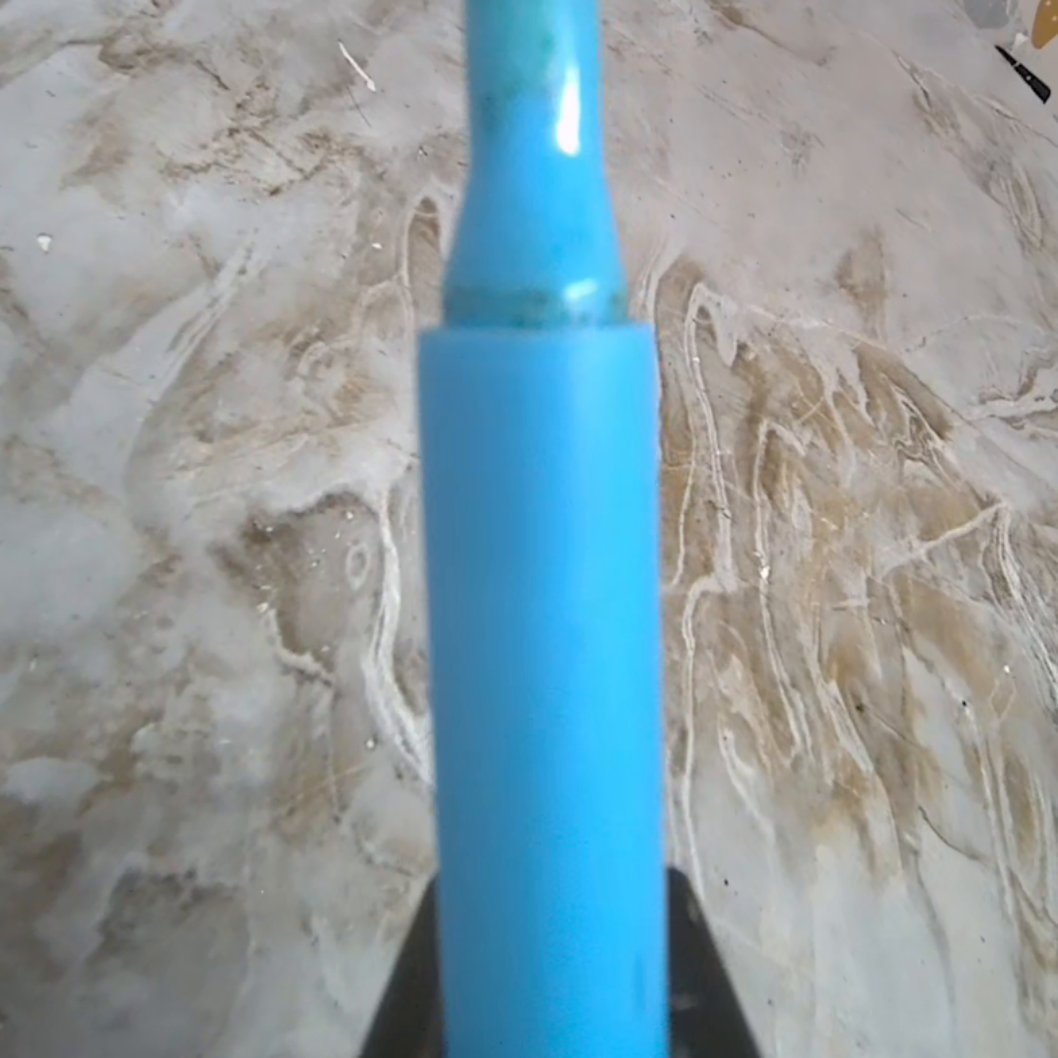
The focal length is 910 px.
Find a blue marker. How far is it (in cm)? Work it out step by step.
Location: (558, 1027)
Opposite edges: (426, 508), (658, 504)
Span in the image = sqrt((658 - 426)**2 + (508 - 504)**2) = 232 px
Real span ~ 1.4 cm
Distance from the camera = focal length * real span / span in the image = 910 * 1.4 / 232 = 5.5 cm
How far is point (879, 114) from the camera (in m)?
0.446
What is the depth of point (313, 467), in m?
0.197
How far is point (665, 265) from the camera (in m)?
0.298
